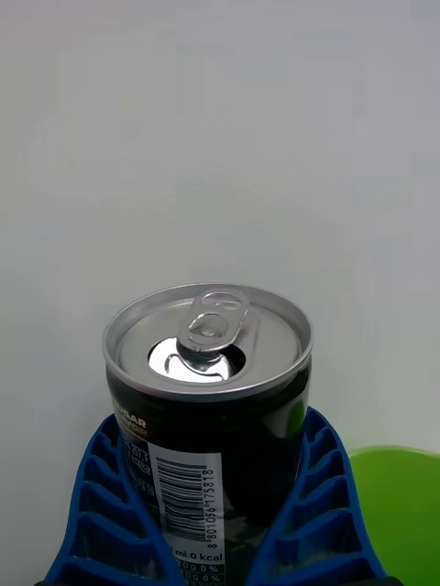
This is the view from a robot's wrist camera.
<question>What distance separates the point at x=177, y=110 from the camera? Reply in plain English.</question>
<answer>Looks like 206 mm.</answer>
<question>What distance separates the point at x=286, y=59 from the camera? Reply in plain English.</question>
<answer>Looks like 213 mm.</answer>
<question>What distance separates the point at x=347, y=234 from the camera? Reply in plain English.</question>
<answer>Looks like 242 mm.</answer>
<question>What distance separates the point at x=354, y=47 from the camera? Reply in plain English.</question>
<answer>Looks like 223 mm.</answer>
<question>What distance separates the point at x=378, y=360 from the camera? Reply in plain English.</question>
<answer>Looks like 293 mm.</answer>
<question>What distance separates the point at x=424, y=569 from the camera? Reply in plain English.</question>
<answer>Looks like 297 mm.</answer>
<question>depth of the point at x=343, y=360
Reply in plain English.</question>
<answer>I'd estimate 272 mm.</answer>
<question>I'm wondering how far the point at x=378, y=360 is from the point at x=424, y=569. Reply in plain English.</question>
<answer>~180 mm</answer>
